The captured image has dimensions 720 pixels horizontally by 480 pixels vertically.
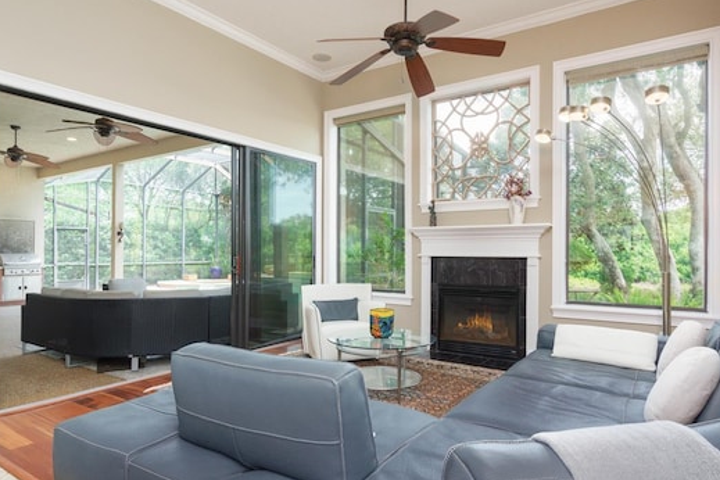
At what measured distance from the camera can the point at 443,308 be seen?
16.3 feet

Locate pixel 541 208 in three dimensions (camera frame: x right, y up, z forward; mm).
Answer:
(1751, 303, 4465)

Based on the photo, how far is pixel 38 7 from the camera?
331cm

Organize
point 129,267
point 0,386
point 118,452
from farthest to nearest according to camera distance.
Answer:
1. point 129,267
2. point 0,386
3. point 118,452

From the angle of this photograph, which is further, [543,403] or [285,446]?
[543,403]

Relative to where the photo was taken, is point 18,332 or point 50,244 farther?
point 50,244

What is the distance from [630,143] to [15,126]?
8.24 m

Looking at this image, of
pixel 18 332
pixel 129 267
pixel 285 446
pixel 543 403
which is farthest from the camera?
pixel 129 267

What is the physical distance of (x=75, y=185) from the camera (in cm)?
1032

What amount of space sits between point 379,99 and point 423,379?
3.22 metres

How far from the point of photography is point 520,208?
14.8 feet

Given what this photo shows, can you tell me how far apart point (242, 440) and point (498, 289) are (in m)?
3.60

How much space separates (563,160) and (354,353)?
265 cm

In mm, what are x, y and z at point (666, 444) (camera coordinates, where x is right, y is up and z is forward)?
(571, -380, 876)

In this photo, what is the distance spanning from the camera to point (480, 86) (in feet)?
15.9

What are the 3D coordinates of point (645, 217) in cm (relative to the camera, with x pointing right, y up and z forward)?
(253, 20, 409)

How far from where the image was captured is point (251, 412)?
143cm

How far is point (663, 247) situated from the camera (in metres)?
3.58

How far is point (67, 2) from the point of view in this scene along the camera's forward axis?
11.4 ft

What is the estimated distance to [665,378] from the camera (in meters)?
1.89

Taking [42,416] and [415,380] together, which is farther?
[415,380]

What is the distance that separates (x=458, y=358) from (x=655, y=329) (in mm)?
1779

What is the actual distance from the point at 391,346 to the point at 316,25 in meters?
3.24
